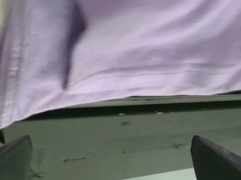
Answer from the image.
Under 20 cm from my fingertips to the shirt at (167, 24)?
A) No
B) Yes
B
